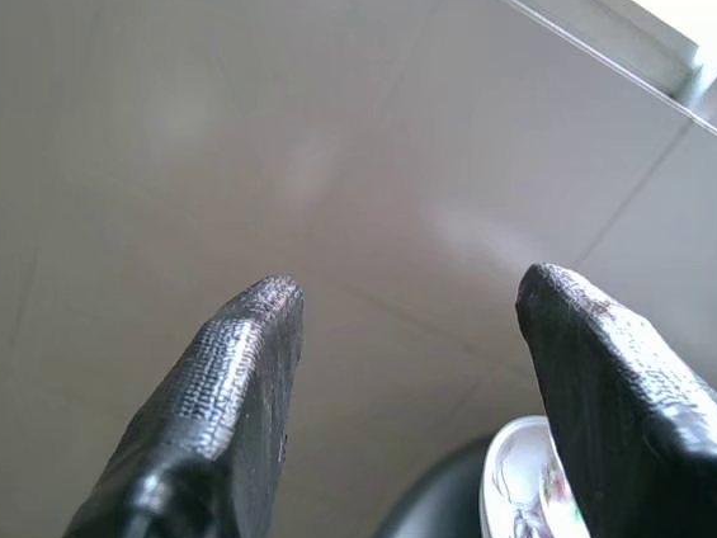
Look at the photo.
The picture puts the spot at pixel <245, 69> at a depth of 366 millimeters.
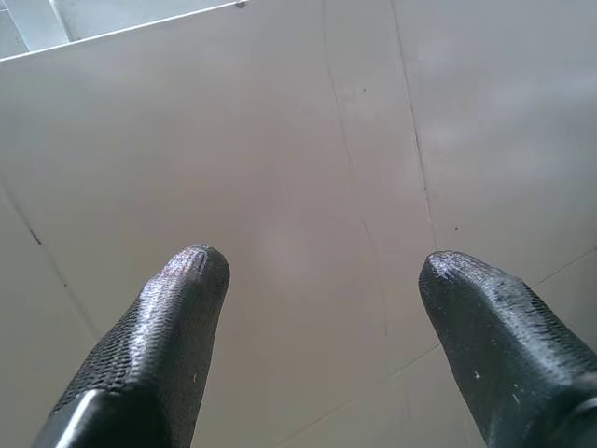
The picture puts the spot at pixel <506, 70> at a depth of 249 millimeters.
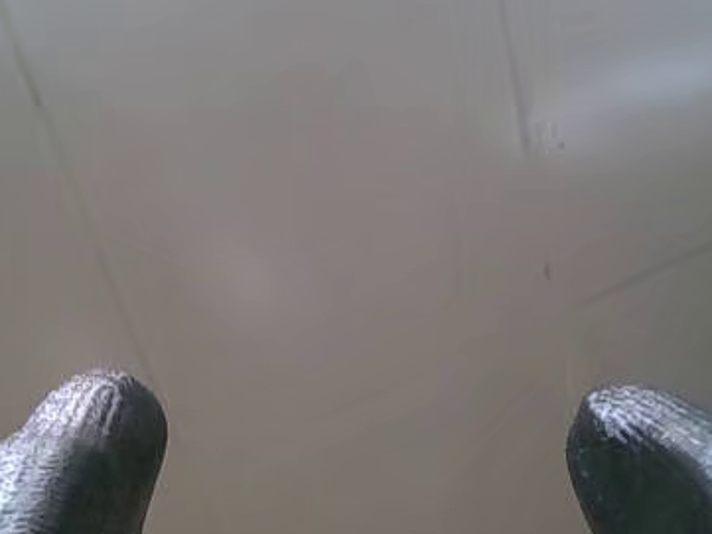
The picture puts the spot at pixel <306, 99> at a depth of 342 millimeters.
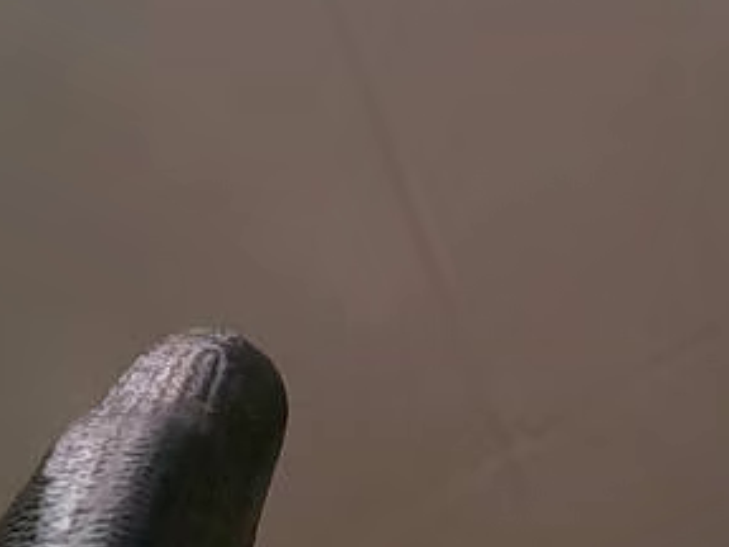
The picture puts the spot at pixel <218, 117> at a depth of 284 millimeters.
